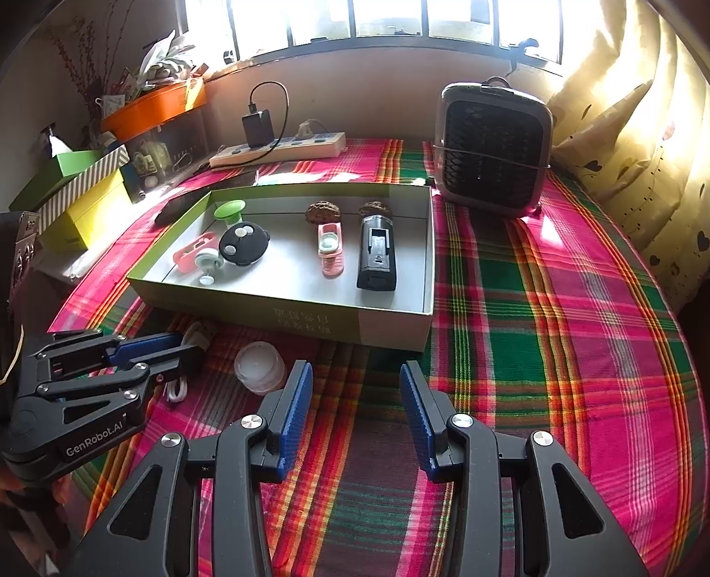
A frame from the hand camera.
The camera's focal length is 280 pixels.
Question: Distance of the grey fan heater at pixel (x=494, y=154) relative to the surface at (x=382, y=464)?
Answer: approx. 10.3 in

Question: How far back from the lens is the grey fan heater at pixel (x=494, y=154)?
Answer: approx. 8.4 in

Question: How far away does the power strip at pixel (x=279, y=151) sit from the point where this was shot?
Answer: approx. 16.4 in

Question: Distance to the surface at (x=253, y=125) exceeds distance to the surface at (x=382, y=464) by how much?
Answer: approx. 11.5 in

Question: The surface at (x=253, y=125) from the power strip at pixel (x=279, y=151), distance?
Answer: approx. 3.1 in

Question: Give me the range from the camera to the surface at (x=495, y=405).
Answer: approx. 5.1 in

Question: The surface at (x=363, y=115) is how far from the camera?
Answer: approx. 19.4 in

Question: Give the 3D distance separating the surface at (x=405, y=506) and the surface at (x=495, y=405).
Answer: approx. 2.9 in

